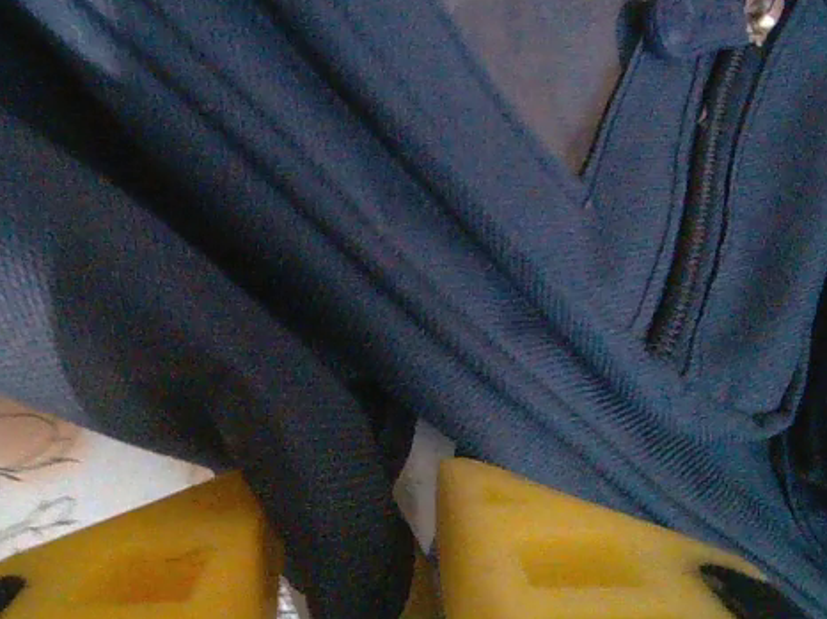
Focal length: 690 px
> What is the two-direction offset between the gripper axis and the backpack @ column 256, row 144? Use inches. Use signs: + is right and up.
(-0.6, +1.5)
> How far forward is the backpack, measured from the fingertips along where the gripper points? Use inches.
1.3
